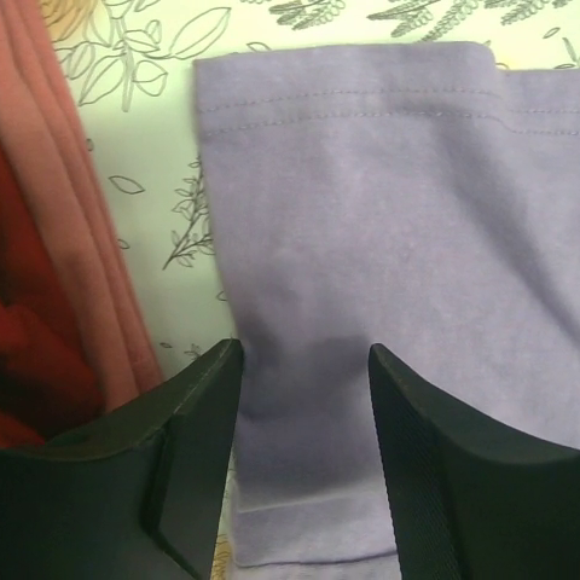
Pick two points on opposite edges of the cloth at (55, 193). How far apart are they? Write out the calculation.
True size ≈ 1.9 cm
Edges: (28, 204), (93, 178)
Apparent size = sqrt((93 - 28)^2 + (204 - 178)^2) = 70 px
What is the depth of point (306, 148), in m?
0.141
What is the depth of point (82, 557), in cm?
5.5
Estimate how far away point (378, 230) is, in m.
0.148
